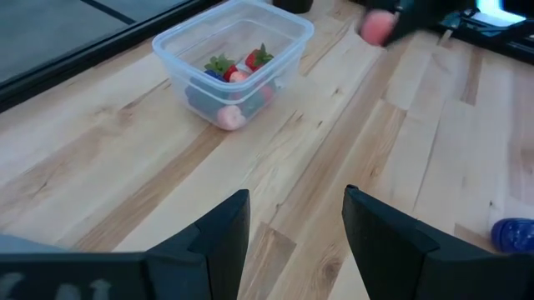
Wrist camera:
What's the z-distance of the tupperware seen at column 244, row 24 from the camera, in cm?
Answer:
The distance from the camera to the tupperware is 37.8 cm.
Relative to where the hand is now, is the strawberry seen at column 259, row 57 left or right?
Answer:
To line up with the strawberry seen at column 259, row 57, the gripper must shift left.
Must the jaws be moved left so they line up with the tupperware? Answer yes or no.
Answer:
Yes
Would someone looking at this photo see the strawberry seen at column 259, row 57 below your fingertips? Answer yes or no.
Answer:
No.
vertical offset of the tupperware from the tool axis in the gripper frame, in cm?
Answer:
To line the gripper up with the tupperware in its own frame, it must move 9.6 cm up.
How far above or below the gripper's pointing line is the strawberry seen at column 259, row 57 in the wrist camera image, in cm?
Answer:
To line the gripper up with the strawberry seen at column 259, row 57 in its own frame, it must move 5.2 cm up.
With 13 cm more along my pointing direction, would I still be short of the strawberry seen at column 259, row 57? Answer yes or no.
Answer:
Yes
